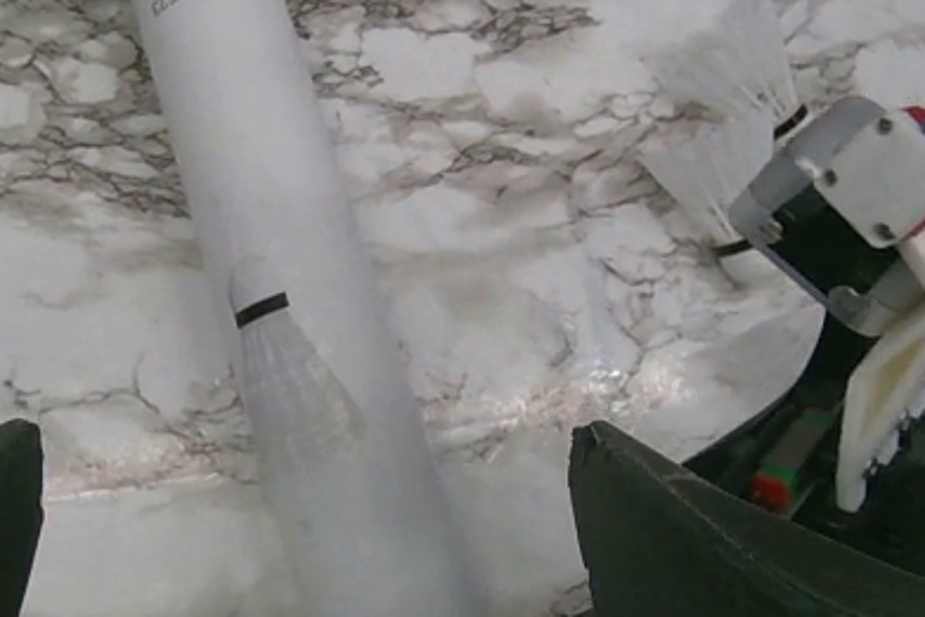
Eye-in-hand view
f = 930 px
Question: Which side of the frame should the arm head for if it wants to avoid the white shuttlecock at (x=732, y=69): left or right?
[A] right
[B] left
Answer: B

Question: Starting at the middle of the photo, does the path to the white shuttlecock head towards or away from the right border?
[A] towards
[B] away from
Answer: A

